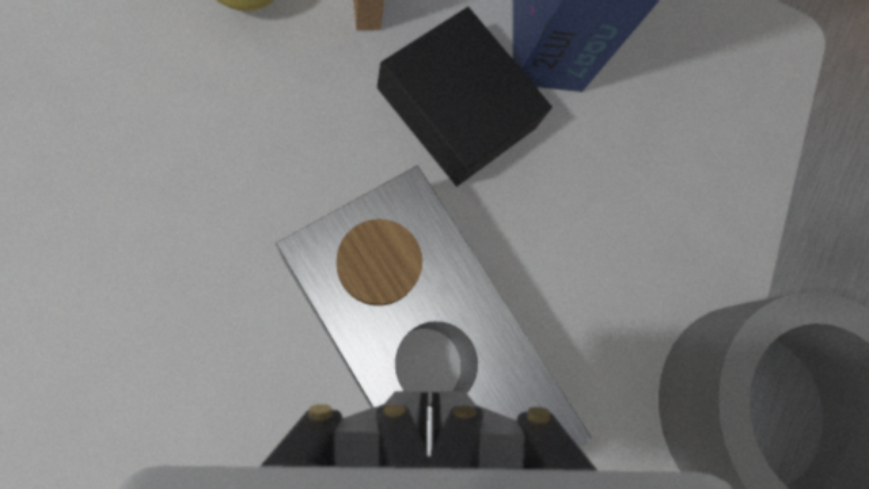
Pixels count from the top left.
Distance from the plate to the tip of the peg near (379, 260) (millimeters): 9 millimeters
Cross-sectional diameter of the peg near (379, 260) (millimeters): 35 millimeters
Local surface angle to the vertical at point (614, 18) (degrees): 0°
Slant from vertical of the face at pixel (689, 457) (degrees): 0°
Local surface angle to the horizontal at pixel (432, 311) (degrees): 0°
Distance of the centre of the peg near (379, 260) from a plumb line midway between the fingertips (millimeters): 61 millimeters
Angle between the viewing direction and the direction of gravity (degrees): 16°
